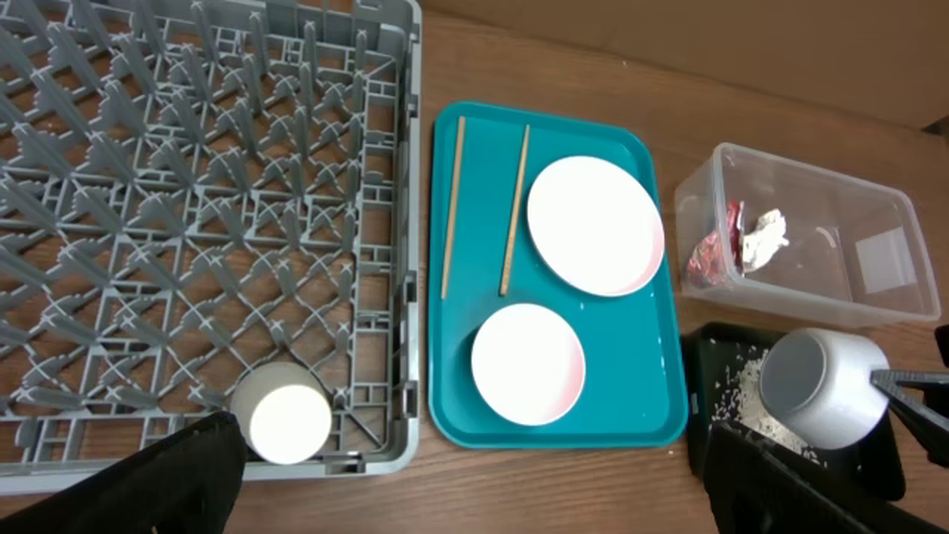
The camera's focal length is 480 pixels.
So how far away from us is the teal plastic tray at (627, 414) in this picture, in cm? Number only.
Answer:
54.2
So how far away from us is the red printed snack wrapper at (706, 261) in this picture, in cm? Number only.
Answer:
57.8
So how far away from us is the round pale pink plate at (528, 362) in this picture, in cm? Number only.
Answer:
50.7
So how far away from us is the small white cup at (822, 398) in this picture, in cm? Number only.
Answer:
42.8
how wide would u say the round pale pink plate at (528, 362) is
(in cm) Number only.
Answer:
12.0
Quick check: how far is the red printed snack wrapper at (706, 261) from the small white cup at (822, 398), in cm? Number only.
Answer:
19.8
